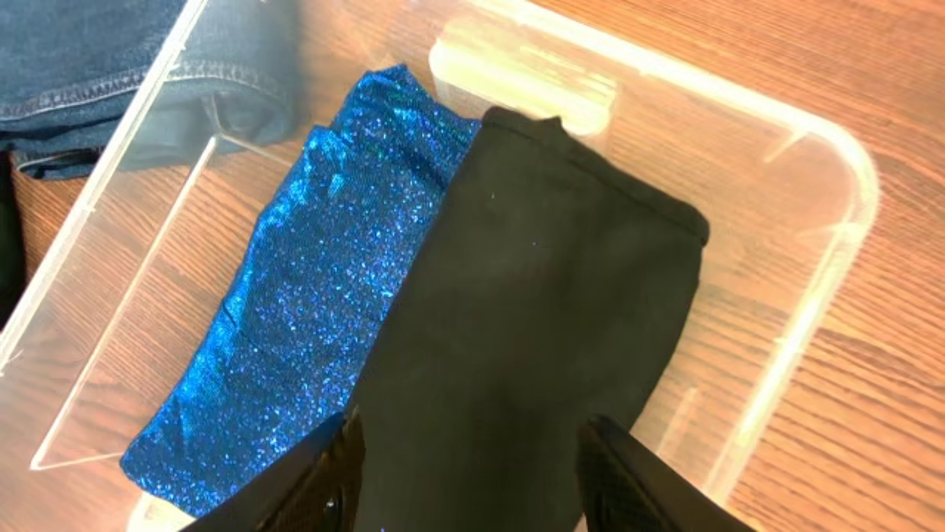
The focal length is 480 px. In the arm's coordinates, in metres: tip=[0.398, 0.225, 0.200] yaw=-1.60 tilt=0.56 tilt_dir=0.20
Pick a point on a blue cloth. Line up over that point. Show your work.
Blue cloth: pixel (346, 219)
Spot straight below the gripper: (507, 372)
Offset right in the picture ~ -0.088 m
Offset up in the picture ~ 0.075 m
Picture right, in the arm's axes = (cos(yaw), sin(yaw)) = (cos(-1.60), sin(-1.60)) = (-0.029, -1.000)
Picture up, in the arm's axes = (-sin(yaw), cos(yaw)) = (1.000, -0.029)
Move = offset right * picture right + offset up * picture up = -0.088 * (-0.029, -1.000) + 0.075 * (1.000, -0.029) = (0.078, 0.086) m
Target = tip + move = (0.398, 0.225) + (0.078, 0.086) = (0.476, 0.311) m
Length of the move = sqrt(0.078**2 + 0.086**2) = 0.116 m
Lined up already (within 0.02 m)? 0.116 >= 0.02, so no
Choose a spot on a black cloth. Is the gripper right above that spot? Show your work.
Black cloth: pixel (533, 327)
Spot straight below the gripper: (507, 372)
Offset right in the picture ~ 0.011 m
Offset up in the picture ~ 0.020 m
Picture right, in the arm's axes = (cos(yaw), sin(yaw)) = (cos(-1.60), sin(-1.60)) = (-0.029, -1.000)
Picture up, in the arm's axes = (-sin(yaw), cos(yaw)) = (1.000, -0.029)
Move = offset right * picture right + offset up * picture up = 0.011 * (-0.029, -1.000) + 0.020 * (1.000, -0.029) = (0.020, -0.012) m
Target = tip + move = (0.398, 0.225) + (0.020, -0.012) = (0.418, 0.213) m
Length of the move = sqrt(0.020**2 + (-0.012)**2) = 0.023 m
Lined up (within 0.02 m)? 0.023 >= 0.02, so no
